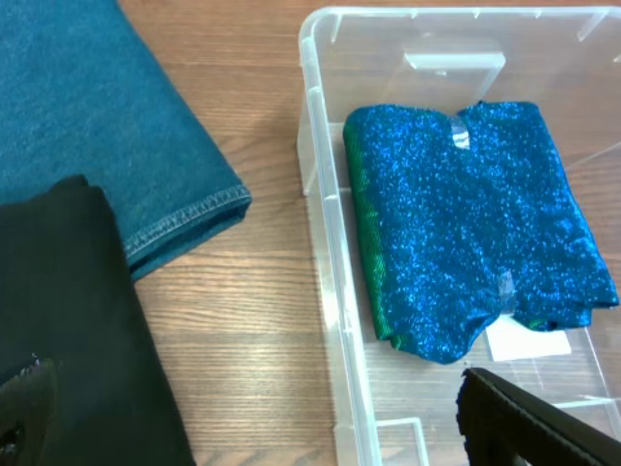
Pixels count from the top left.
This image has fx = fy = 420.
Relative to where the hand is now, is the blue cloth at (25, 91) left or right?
For the blue cloth at (25, 91), it's left.
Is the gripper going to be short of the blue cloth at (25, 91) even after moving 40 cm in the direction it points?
no
